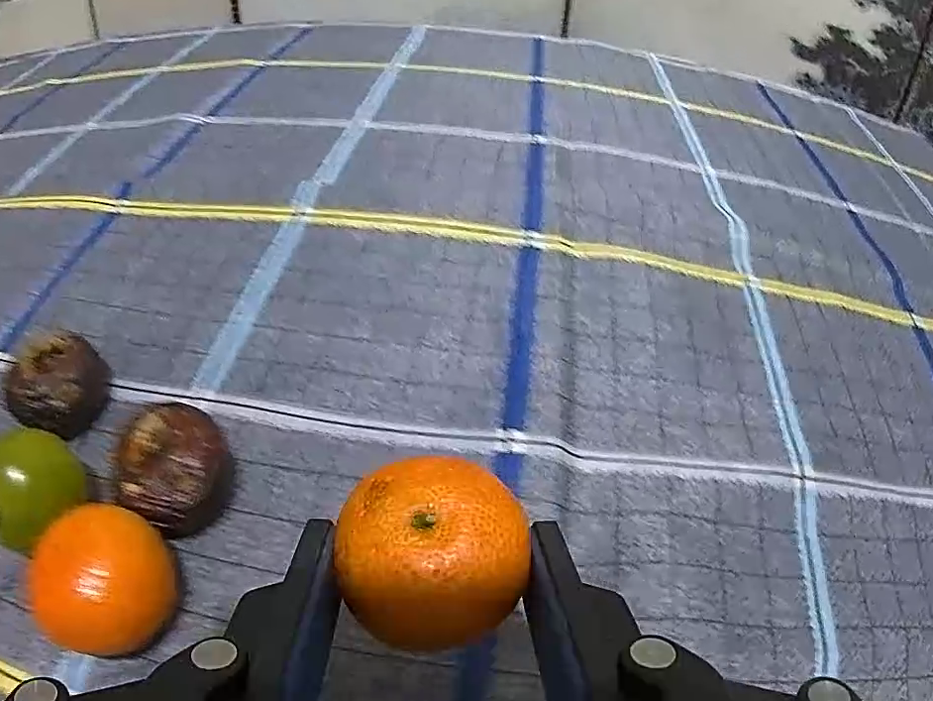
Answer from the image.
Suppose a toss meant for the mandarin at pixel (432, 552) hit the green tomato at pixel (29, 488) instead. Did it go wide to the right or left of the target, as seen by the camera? Left
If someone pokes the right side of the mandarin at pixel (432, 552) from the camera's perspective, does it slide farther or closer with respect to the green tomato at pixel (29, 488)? Closer
